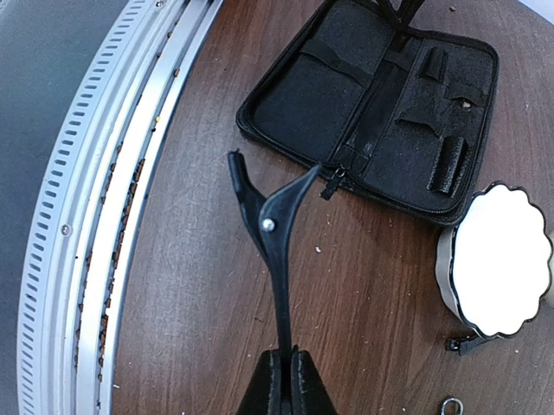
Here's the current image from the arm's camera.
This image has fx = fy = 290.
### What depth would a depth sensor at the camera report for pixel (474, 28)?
299 mm

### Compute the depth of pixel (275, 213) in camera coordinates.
88 mm

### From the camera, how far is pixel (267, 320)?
229 mm

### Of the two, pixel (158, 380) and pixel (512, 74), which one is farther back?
Pixel (512, 74)

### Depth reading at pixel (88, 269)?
232 mm

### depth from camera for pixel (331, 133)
248 mm

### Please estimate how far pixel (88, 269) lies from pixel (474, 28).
555 mm

